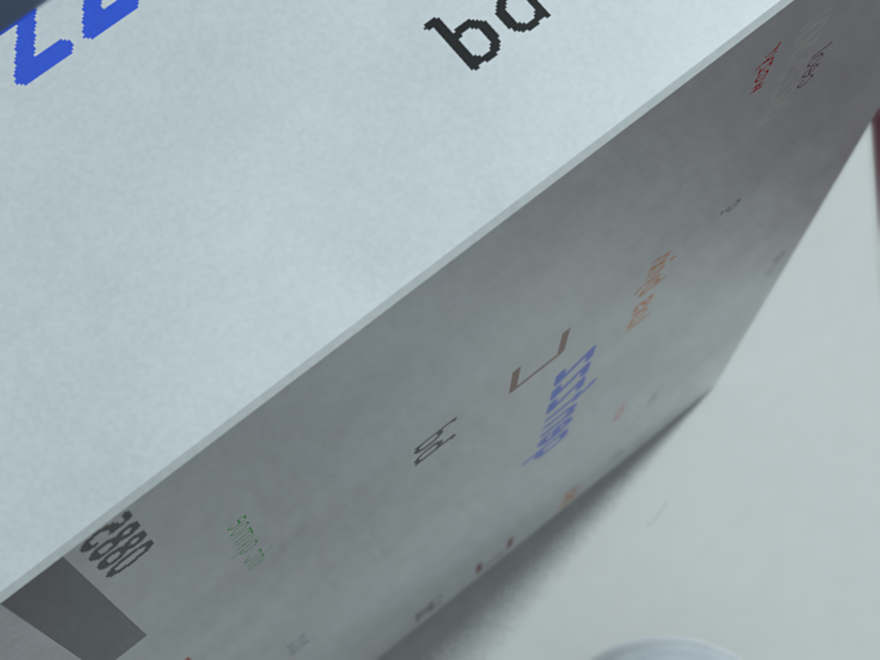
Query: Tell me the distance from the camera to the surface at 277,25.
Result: 8.4 inches from the camera.
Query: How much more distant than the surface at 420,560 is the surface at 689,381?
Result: About 2.6 inches.
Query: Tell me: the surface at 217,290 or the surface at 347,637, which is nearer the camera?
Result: The surface at 217,290 is the nearer one.
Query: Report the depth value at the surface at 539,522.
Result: Approximately 18.3 inches.
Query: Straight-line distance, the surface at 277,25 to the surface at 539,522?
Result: That's roughly 10.6 inches.
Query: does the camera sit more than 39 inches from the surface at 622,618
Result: no
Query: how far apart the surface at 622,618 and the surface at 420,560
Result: My estimate is 4.3 inches.
